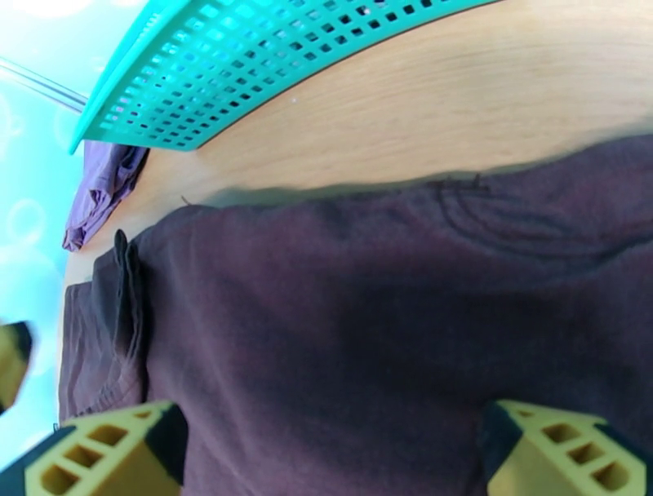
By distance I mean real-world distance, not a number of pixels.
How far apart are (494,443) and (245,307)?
11.1 centimetres

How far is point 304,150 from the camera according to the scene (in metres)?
0.182

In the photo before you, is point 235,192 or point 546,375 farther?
point 235,192

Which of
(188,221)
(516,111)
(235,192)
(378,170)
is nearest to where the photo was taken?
(516,111)

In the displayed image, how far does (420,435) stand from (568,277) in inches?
2.78

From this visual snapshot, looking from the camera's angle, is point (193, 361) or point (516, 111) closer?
point (516, 111)

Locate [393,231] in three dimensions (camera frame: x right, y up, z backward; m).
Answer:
(0.020, 0.009, -0.118)

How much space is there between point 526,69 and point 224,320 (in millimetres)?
179

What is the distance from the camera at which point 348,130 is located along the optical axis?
0.167 metres

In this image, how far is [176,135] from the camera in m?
0.222

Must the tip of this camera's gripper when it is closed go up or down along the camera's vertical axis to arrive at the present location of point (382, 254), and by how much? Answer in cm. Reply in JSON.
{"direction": "up", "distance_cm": 4.9}

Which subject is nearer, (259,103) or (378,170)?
(378,170)

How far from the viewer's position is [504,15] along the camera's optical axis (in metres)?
0.128

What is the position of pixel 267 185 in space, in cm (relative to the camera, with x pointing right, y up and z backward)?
(-3.9, 4.1, -19.2)

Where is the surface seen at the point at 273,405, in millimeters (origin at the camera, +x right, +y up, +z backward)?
(-25, -60, -128)

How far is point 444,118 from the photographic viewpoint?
13.8cm

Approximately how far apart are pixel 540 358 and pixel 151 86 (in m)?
0.226

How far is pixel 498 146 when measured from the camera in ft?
0.397

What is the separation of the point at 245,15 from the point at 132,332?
0.209 meters

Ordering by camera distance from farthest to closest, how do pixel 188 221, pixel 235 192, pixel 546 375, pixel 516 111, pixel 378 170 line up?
pixel 235 192 → pixel 188 221 → pixel 378 170 → pixel 516 111 → pixel 546 375

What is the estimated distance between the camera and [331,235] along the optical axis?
0.127 metres

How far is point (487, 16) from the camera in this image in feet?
0.440

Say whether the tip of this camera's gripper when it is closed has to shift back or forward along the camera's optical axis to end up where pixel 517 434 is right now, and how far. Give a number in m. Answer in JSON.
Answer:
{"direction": "back", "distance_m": 0.020}

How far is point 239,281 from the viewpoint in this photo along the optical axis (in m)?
0.147

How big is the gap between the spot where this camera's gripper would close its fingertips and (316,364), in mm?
39

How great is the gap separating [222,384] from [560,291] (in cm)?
14.4

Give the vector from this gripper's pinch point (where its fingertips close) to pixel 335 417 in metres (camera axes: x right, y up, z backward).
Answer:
(-0.002, -0.010, -0.027)
